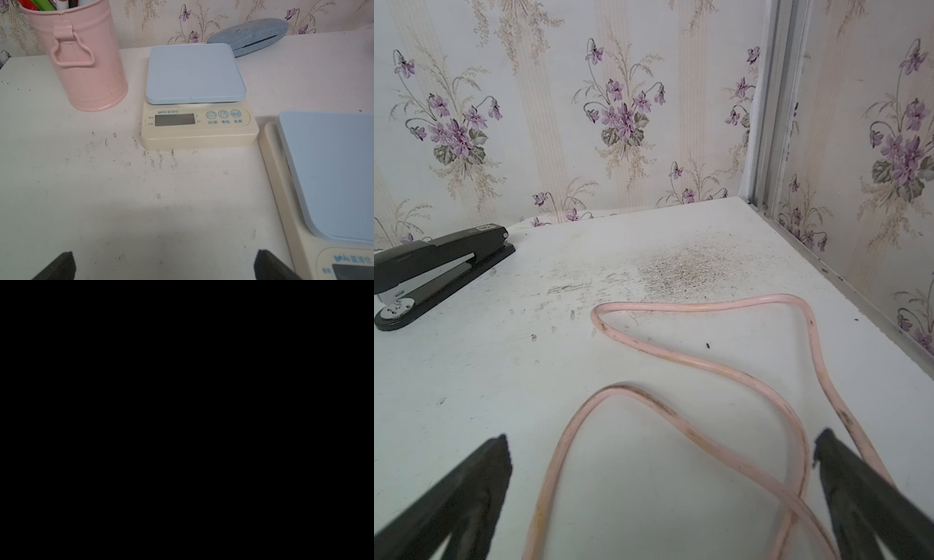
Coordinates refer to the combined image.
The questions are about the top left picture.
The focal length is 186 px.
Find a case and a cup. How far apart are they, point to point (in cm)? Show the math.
Case: pixel (247, 35), depth ≈ 30.9 cm
Cup: pixel (90, 65), depth ≈ 21.4 cm
Gap across the image ≈ 24.1 cm
Depth gap = 30.9 - 21.4 = 9.5 cm
Distance = sqrt(gap across the image^2 + depth gap^2) = sqrt(24.1^2 + 9.5^2) = 25.9 cm
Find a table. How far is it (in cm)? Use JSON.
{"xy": [19, 193], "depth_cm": 19.7}
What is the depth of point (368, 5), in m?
0.380
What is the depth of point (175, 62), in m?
0.264
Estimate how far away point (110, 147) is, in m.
0.226
